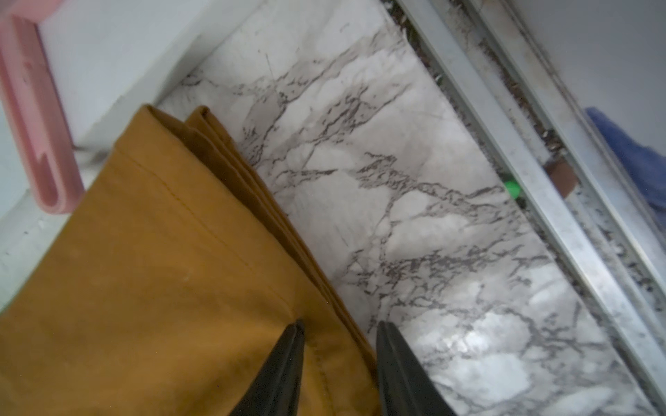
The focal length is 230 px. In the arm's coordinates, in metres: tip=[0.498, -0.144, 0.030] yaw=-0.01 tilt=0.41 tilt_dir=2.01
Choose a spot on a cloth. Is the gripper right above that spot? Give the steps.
Cloth: at (184, 223)
Where the gripper would land: (348, 332)
Offset right in the picture: about -0.071 m
Offset up in the picture: about 0.042 m
Picture right, in the arm's axes = (cos(yaw), sin(yaw)) = (cos(-0.01), sin(-0.01)) = (1.000, -0.010)
Picture up, in the arm's axes = (-sin(yaw), cos(yaw)) = (0.010, 1.000)
Move = offset right * picture right + offset up * picture up = -0.071 * (1.000, -0.010) + 0.042 * (0.010, 1.000) = (-0.071, 0.043) m
Goal = tip + move = (0.498, -0.144) + (-0.071, 0.043) = (0.427, -0.101) m
Distance to move = sqrt((-0.071)^2 + 0.043^2) = 0.083 m
Lined up (within 0.02 m)? 0.083 >= 0.02, so no
